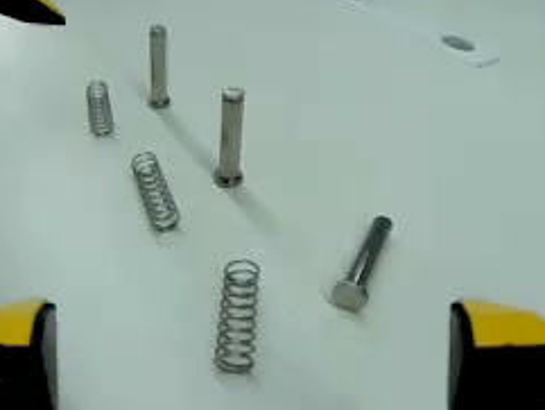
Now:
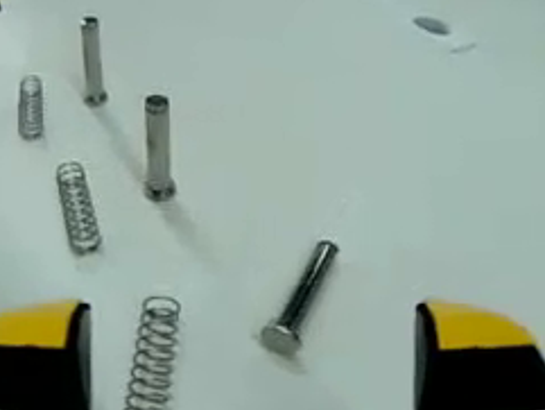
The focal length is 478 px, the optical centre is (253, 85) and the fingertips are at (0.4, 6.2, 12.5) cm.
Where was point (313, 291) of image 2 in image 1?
[374, 255]
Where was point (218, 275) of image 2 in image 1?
[287, 247]
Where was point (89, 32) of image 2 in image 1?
[156, 40]
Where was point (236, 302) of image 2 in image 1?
[307, 267]
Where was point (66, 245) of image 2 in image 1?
[146, 225]
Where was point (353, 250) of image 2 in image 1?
[403, 227]
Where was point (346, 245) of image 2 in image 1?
[396, 224]
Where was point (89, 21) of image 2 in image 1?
[156, 29]
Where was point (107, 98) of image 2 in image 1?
[170, 102]
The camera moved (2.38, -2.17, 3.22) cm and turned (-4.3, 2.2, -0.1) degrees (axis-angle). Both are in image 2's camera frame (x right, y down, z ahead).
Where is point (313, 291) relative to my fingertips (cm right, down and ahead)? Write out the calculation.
In image 1: (374, 255)
Lens distortion: noticeable, but triangulation still works here
Corrected for the turn = (374, 255) rotated by (4.3, -2.2, 0.1) degrees = (352, 214)
Disparity in y = 214 − 291 = -77 px
Pixels from centre = 214 − 85 = 129 px
Depth = (focal length × move down − pixels from centre × move ahead) / disparity = (478 × (-2.17) − 129 × 3.22) / (-77) = (-1037.26 − 415.38) / (-77) = -1452.64 / (-77) = 18.9 cm
Right of the camera ≈ 2.5 cm
Down from the camera ≈ 8.8 cm
From the fingertips = (right, down, depth) − fingertips = (2.5, 8.8, 18.9) − (0.4, 6.2, 12.5) = (2.1, 2.6, 6.4) cm
Between the fingers? no
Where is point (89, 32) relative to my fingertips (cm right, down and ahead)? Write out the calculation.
In image 1: (156, 40)
Lens distortion: too large to triangulate
Estimated depth ≈ 27.6 cm
Right of the camera ≈ -10.0 cm
Down from the camera ≈ -3.2 cm
From the fingertips = (right, down, depth) − fingertips = (-10.0, -3.2, 27.6) − (0.4, 6.2, 12.5) = (-10.4, -9.4, 15.1) cm
Between the fingers? no
